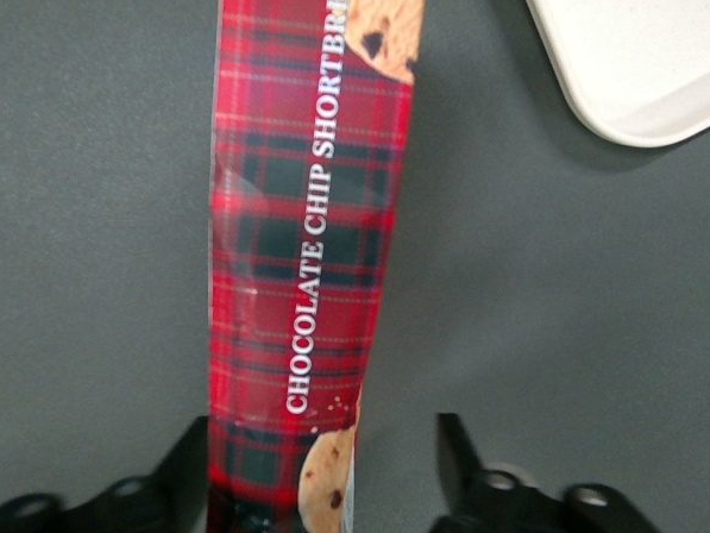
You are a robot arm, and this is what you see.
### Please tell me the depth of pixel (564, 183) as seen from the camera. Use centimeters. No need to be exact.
18 cm

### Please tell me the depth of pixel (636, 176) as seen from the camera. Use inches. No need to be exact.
7 in

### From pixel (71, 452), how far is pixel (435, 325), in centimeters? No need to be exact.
16 cm

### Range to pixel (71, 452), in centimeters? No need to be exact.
19 cm

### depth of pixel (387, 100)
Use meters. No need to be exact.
0.10 m

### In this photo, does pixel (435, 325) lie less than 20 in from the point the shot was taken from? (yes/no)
yes

